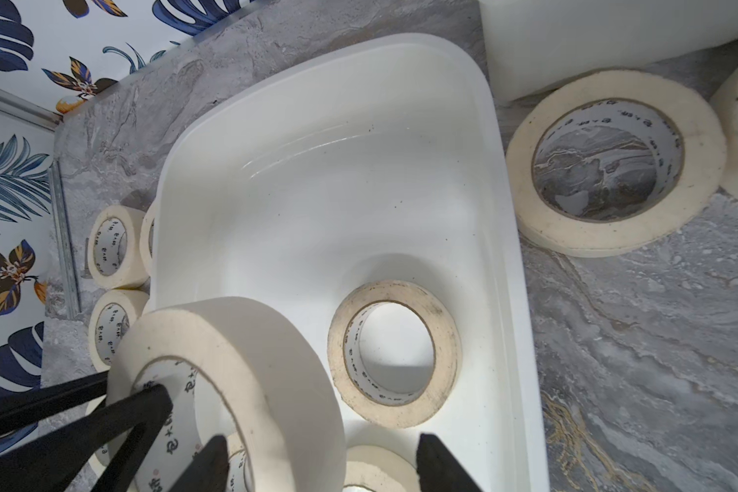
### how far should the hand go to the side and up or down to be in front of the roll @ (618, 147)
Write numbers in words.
Two hundred twenty-one millimetres to the right / fifty-two millimetres up

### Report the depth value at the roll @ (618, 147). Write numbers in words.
Two hundred fifty-one millimetres

